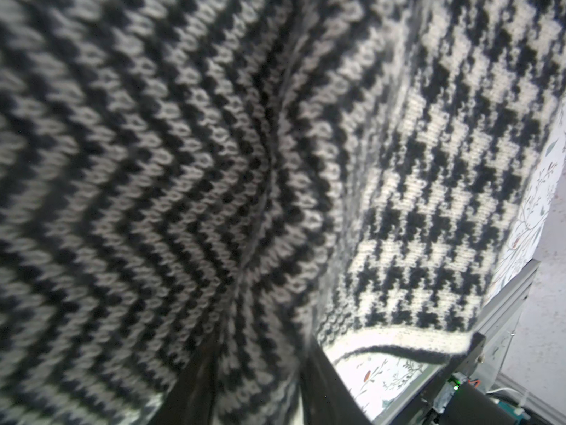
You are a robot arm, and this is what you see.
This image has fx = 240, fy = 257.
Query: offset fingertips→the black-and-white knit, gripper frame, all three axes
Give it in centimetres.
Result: Left 0.1 centimetres, then up 6.3 centimetres, then forward 1.9 centimetres
